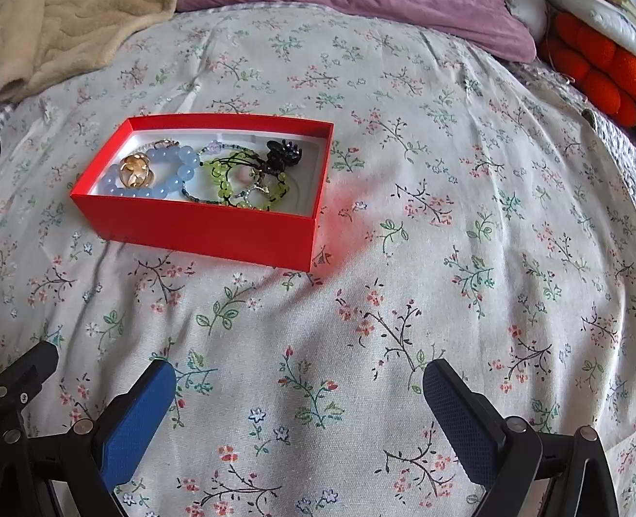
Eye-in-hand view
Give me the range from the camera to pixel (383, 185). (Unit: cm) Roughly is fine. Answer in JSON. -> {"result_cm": 24}
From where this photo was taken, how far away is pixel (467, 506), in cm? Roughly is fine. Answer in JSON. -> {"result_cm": 12}
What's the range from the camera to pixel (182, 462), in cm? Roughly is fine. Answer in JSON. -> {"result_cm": 13}
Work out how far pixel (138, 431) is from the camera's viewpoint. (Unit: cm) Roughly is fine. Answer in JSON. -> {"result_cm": 7}
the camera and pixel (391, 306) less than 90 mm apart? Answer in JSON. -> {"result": false}
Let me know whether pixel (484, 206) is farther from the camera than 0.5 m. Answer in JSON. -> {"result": false}
